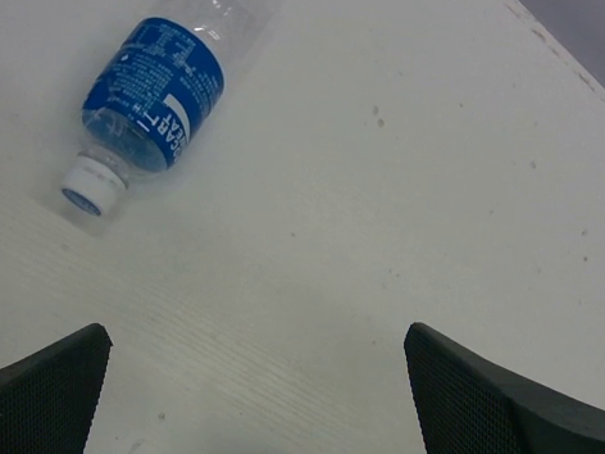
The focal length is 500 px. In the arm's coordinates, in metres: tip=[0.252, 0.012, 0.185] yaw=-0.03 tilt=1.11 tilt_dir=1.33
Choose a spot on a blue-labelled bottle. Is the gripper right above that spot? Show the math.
Blue-labelled bottle: at (167, 82)
Where the gripper would land: (146, 378)
Error right in the picture ≈ -0.010 m (measured parallel to the ground, though from here the point appears right of the landing spot)
Error up in the picture ≈ 0.158 m
Picture right, in the arm's axes = (cos(yaw), sin(yaw)) = (cos(-0.03), sin(-0.03)) = (1.000, -0.030)
Picture up, in the arm's axes = (-sin(yaw), cos(yaw)) = (0.030, 1.000)
Move = error right · picture right + error up · picture up = -0.010 · (1.000, -0.030) + 0.158 · (0.030, 1.000) = (-0.005, 0.158) m
Target = tip + move = (0.252, 0.012) + (-0.005, 0.158) = (0.247, 0.170) m
Distance to move = √((-0.005)² + 0.158²) = 0.158 m
Lined up (within 0.02 m)? 0.158 ≥ 0.02, so no
